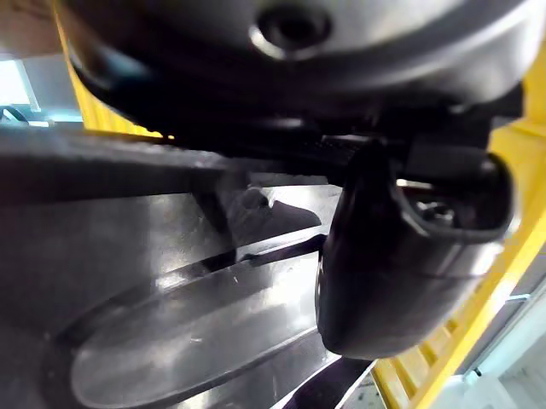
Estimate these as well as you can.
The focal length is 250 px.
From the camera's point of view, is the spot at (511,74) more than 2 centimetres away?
Yes.
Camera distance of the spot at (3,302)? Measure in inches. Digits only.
2.3
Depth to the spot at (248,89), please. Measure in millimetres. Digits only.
48
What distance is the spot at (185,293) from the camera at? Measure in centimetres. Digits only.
9.0
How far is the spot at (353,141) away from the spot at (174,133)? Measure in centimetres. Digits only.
4.4
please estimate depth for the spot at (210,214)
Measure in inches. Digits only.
3.2
